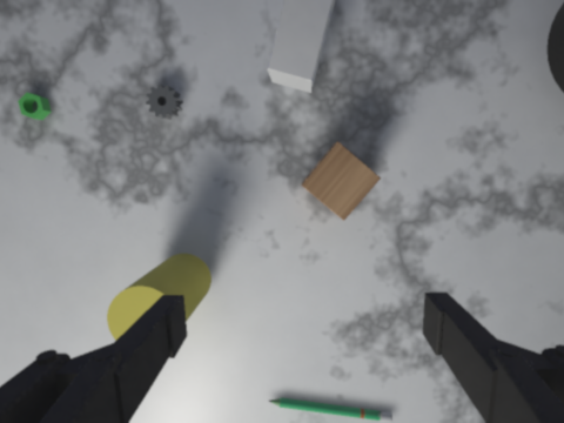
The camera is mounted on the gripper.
Question: Should the gripper go up or down in the onboard camera view so it's aimed squarely at the nut? Tell me briefly.
Answer: Up, as the camera sees it.

Question: In this camera frame, is the box @ x=300, y=42 above or below where the gripper is pointing, i.e. should it move up or down? Tell me briefly.
Answer: Shift up, then it points at the box @ x=300, y=42.

Question: Check the wrist cam and decide if the hand goes up or down to aim at the block @ x=340, y=180. Tell me briefly.
Answer: Up, as the camera sees it.

Question: Needed: the hand-frame displacement taking the fingertips to the gear. Tell me briefly.
Answer: Move 10.1 cm left, 9.2 cm up and 13.2 cm forward.

Question: State the lateral offset of the box @ x=300, y=42 with respect to the gripper tips. Tell me briefly.
Answer: From here, 0.2 cm left.

Question: Operator check: the pen left or right of TCP? Tell me briefly.
Answer: Right, that's it.

Question: Measure how far the cylinder is from the gripper's fingertips. Tell me briefly.
Answer: That's about 11.1 cm.

Question: How far left or right of the fingertips is the nut? Tell me briefly.
Answer: It's 19.7 cm left.

